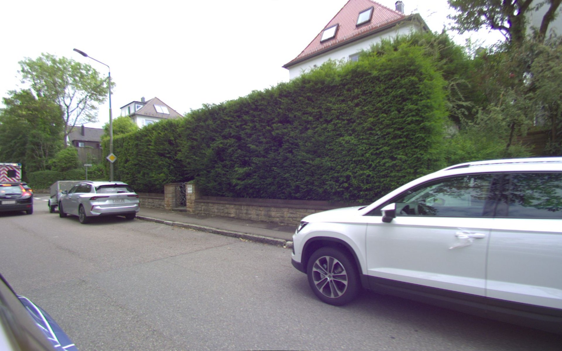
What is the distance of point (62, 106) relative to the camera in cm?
3591

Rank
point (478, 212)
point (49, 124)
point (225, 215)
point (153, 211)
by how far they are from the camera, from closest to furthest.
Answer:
point (478, 212)
point (225, 215)
point (153, 211)
point (49, 124)

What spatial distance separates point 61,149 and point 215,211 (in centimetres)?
3208

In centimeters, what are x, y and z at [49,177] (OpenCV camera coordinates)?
(-2405, 34, 3093)

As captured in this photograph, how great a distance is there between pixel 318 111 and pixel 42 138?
121 ft

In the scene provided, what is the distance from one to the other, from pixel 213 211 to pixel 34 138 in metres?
33.6

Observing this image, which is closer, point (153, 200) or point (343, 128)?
point (343, 128)

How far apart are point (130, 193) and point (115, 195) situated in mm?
505

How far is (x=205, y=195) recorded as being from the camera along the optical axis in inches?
451

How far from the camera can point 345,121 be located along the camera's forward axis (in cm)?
710

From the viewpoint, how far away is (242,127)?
950 cm

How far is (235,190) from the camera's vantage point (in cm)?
1010

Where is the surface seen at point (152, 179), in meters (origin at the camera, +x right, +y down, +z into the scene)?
(-5.59, 0.20, 13.11)

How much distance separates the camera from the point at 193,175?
11.5 metres

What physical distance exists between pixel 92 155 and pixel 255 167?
32165 millimetres

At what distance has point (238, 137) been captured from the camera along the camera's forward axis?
32.8ft

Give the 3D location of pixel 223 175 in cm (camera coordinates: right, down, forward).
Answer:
(-183, 3, 1011)

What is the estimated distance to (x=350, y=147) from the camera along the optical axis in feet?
22.9

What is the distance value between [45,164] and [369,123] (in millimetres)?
37022

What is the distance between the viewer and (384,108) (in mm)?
6476

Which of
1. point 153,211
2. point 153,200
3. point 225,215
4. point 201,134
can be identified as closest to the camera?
point 225,215

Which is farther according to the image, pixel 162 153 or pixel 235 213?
pixel 162 153
